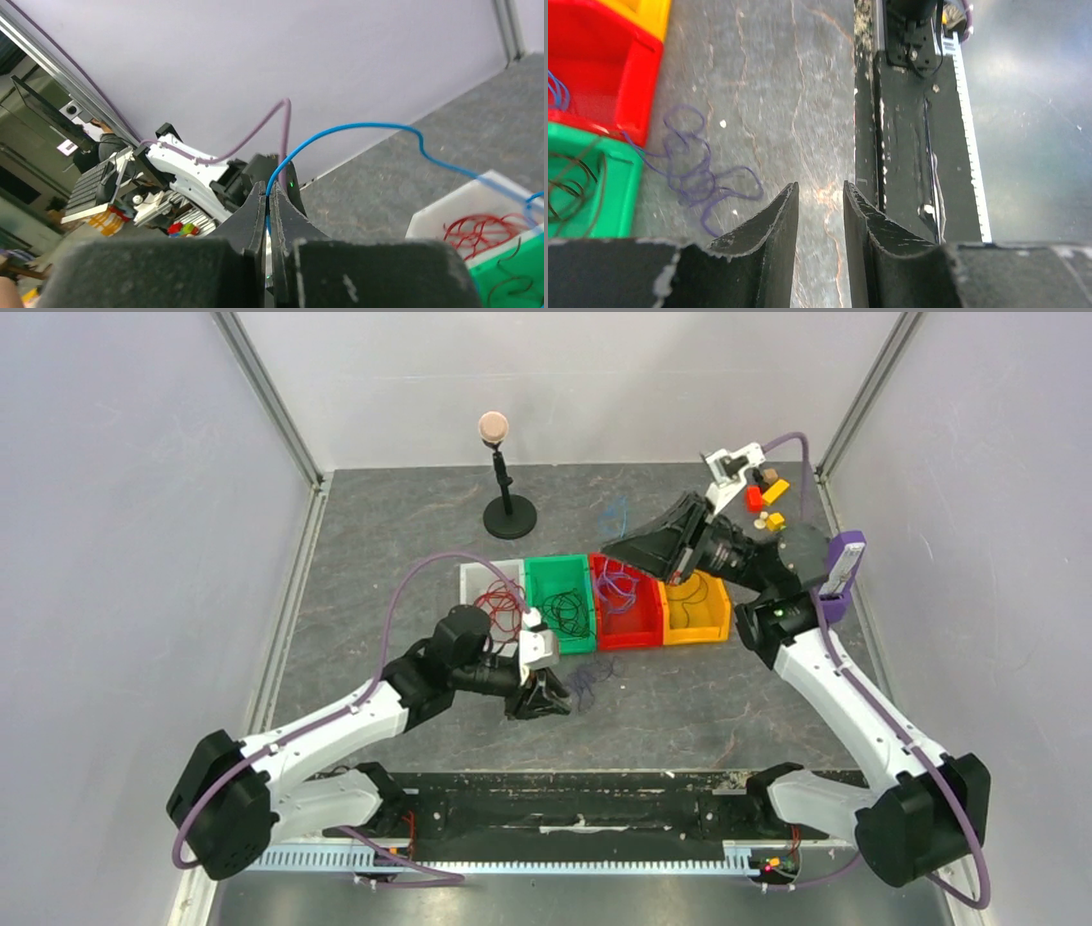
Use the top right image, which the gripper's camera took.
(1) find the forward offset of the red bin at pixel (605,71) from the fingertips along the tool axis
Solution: Approximately 0.180 m.
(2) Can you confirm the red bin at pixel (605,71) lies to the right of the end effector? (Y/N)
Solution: N.
